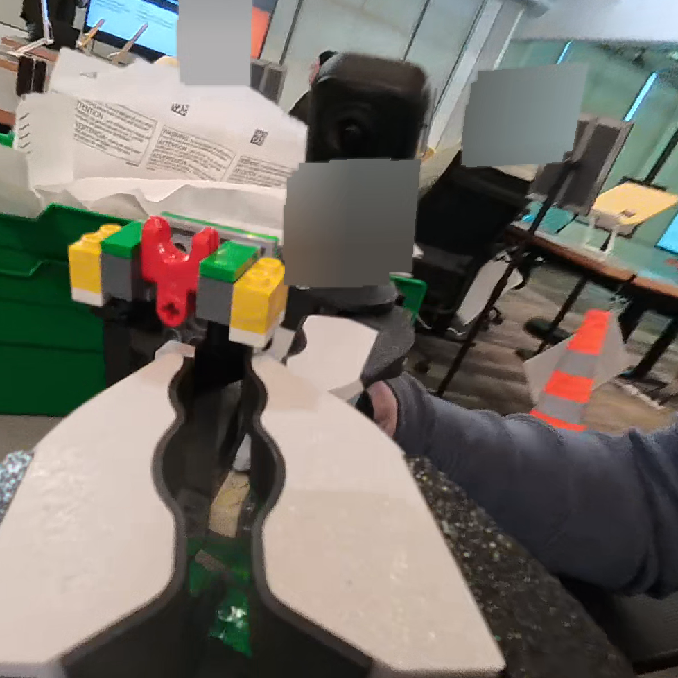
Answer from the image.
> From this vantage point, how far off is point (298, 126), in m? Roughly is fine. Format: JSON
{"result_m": 0.41}
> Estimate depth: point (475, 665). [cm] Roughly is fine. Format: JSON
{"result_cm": 6}
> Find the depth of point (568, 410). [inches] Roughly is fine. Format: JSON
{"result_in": 64}
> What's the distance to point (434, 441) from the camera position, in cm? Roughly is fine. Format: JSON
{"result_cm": 33}
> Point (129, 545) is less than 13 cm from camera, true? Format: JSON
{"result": true}
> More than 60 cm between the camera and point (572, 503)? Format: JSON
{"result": false}
